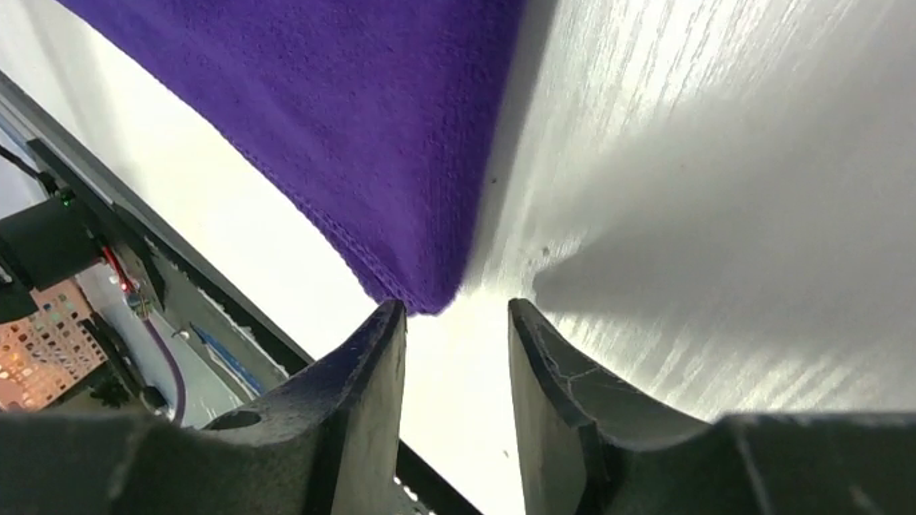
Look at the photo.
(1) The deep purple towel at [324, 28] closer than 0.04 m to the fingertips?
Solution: no
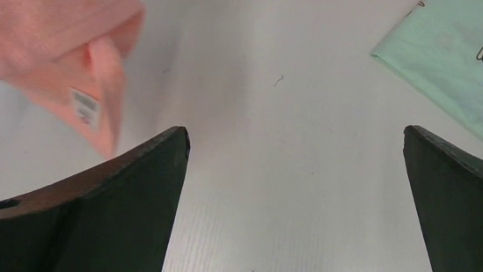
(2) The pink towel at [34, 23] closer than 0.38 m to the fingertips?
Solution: yes
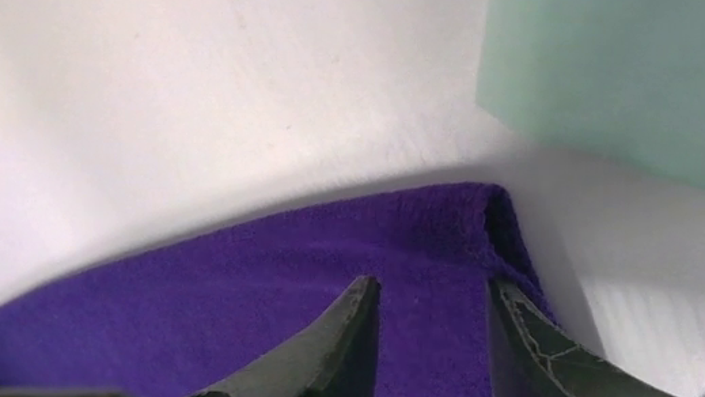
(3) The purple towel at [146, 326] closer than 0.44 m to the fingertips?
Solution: yes
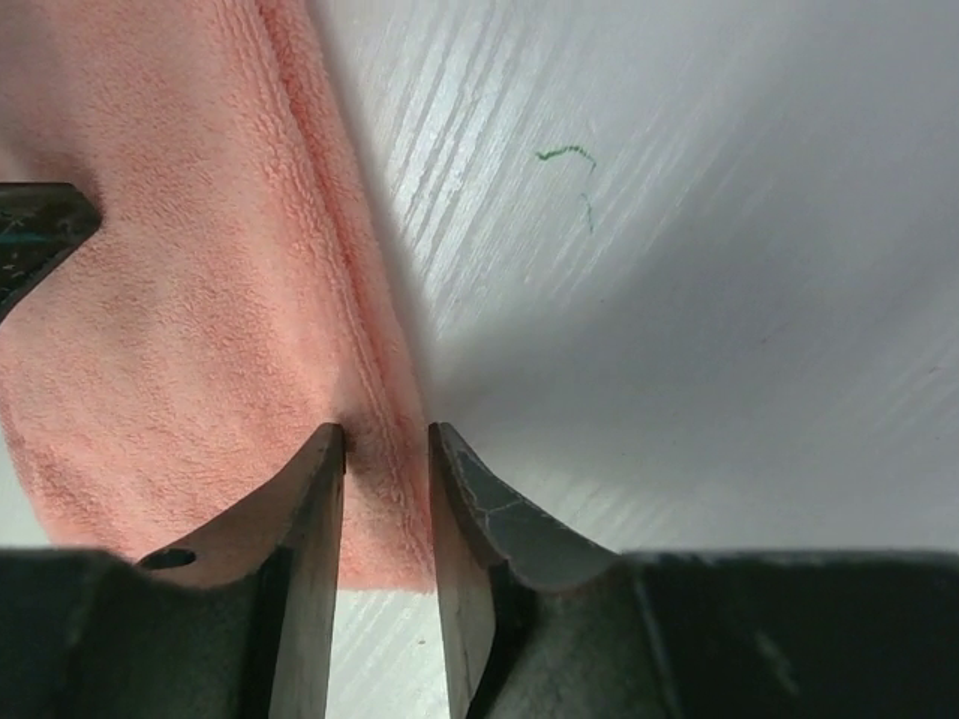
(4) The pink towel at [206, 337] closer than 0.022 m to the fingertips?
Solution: no
